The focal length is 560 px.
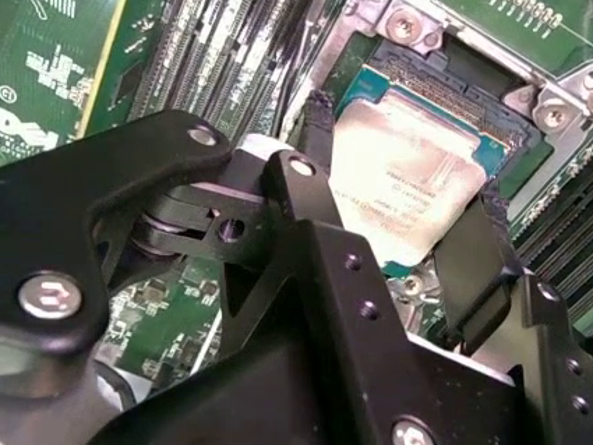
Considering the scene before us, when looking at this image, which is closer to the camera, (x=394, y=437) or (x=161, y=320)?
(x=394, y=437)

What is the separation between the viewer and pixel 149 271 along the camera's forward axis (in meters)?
0.103

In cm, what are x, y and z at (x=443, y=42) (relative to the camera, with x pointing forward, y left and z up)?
(13.8, -3.7, 4.6)

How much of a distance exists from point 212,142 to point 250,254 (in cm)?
2.3

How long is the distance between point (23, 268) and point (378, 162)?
9.5 cm

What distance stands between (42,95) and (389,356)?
5.42 inches

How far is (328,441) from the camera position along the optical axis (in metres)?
0.065

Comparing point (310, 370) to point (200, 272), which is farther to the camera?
point (200, 272)

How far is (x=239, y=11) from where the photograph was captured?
14.0 centimetres

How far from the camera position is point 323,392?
69 millimetres

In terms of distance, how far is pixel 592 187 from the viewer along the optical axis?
15.2 centimetres

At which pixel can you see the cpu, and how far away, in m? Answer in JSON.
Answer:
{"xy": [399, 184], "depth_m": 0.145}

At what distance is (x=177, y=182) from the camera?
0.097 m

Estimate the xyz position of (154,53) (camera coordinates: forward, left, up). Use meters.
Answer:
(0.149, 0.037, 0.044)

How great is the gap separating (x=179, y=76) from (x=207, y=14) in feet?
0.062

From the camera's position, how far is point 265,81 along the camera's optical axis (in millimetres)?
150

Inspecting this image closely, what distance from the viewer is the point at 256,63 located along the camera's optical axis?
14.8 centimetres
